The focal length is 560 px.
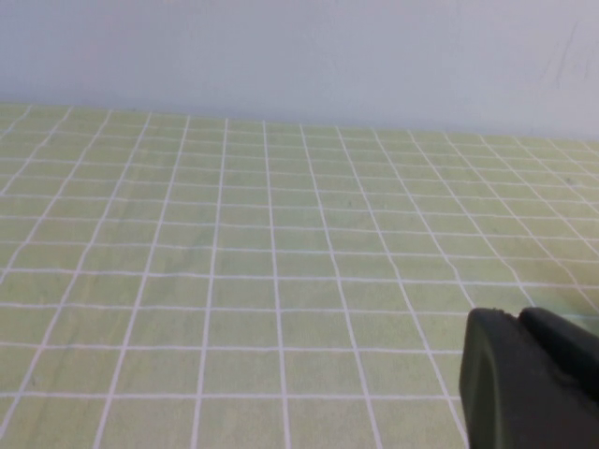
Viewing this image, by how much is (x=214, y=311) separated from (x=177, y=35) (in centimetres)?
40.4

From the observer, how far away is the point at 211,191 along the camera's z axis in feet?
1.948

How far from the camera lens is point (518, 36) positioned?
713mm

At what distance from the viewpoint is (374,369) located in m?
0.381

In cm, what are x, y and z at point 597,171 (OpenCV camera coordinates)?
(37.9, -7.7, 71.6)

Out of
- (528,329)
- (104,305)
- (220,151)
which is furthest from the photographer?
(220,151)

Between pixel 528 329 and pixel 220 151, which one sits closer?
pixel 528 329

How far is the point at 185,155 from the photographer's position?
2.206ft

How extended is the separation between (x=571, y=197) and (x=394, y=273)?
28.2 cm

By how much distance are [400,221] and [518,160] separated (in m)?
0.263

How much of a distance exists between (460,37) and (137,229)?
467 mm

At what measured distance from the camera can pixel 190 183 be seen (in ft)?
1.987

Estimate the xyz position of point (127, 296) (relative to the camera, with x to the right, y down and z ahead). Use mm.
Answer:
(-128, 49, 432)

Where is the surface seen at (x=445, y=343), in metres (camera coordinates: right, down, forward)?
(0.108, 0.080, 0.407)

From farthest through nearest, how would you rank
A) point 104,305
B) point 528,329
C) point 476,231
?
point 476,231, point 104,305, point 528,329

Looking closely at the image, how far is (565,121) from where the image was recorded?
779 mm

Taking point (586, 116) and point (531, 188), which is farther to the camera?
point (586, 116)

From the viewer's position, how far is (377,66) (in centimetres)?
72.3

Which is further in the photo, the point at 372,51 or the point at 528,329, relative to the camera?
the point at 372,51

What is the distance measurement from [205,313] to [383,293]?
14.3 centimetres

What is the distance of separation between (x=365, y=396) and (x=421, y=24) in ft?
1.662

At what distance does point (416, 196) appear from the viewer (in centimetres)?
61.8

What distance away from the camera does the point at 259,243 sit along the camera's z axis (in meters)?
0.510
